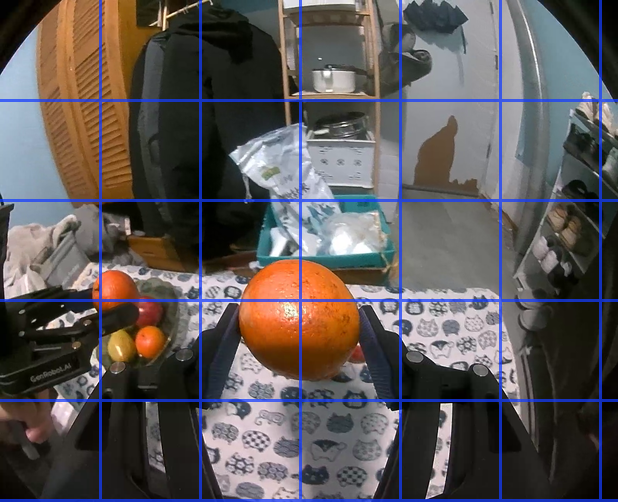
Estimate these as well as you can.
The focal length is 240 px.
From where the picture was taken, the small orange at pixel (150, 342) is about 34.8 centimetres away.
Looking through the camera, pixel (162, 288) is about 49.9 centimetres away.
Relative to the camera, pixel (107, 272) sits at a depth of 15.1 centimetres.
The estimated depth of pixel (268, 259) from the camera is 58.6 centimetres.
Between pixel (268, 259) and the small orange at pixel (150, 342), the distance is 34.0 centimetres.
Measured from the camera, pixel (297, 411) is 30.3 centimetres away.
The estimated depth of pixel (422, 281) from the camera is 93.0 centimetres.
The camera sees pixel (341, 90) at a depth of 63.5 centimetres.
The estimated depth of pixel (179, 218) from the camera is 64.4 centimetres.
